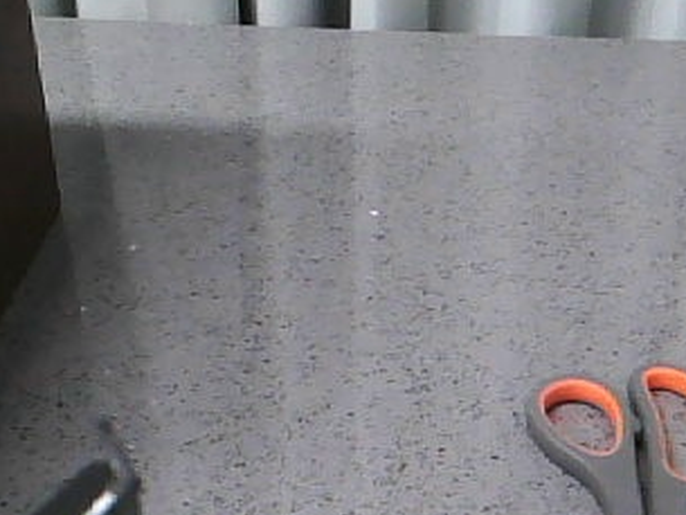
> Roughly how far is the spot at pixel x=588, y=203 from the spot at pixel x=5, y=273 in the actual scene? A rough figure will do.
It's about 29 centimetres.
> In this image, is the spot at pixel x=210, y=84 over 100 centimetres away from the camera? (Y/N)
N.
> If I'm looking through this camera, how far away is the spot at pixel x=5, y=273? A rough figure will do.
Maybe 49 centimetres.
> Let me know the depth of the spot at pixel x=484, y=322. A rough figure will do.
Looks like 48 centimetres.
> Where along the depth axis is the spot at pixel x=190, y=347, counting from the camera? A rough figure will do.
Approximately 47 centimetres.
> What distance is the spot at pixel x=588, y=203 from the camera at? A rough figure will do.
I'd estimate 57 centimetres.
